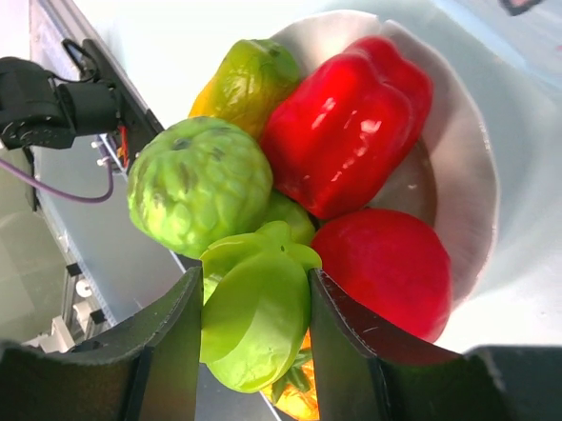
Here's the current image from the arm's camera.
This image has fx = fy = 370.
Input: How far forward is the bumpy green fruit, measured from the fingertips along where the gripper points?
Output: 4.2 cm
Input: How far across, left or right, is the bumpy green fruit from the jaws?
Output: Left: 2.6 cm
